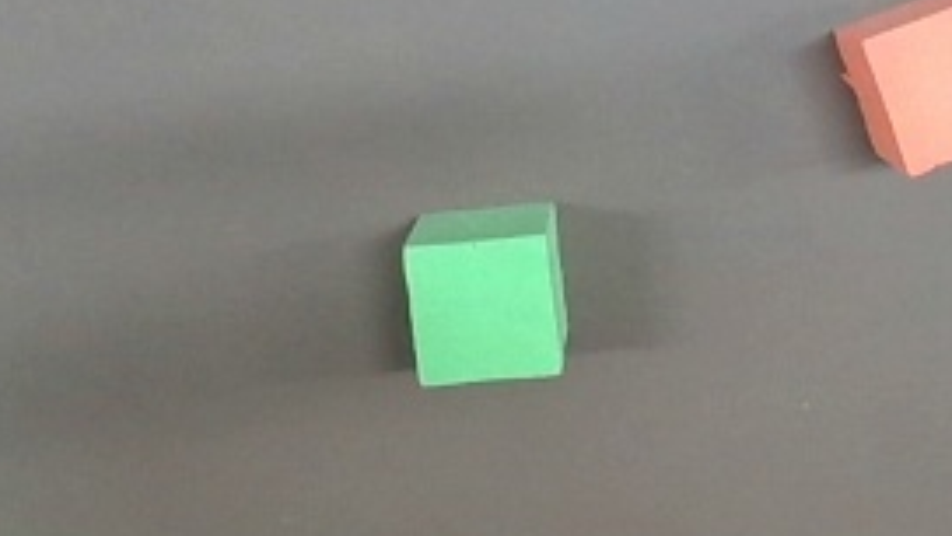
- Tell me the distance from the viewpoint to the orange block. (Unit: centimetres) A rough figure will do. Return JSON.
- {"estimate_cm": 53}
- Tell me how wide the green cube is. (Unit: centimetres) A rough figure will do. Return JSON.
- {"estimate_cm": 6}
